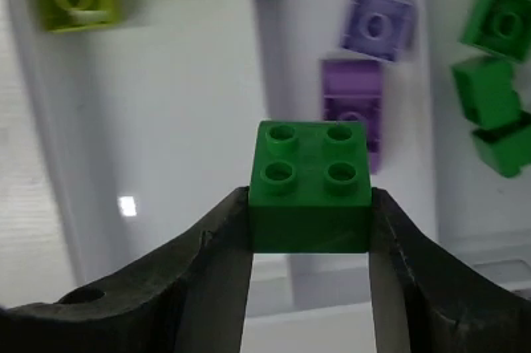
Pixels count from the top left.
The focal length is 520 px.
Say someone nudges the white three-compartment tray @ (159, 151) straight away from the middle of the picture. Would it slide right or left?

left

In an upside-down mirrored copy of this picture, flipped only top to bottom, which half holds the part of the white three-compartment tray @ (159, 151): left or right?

left

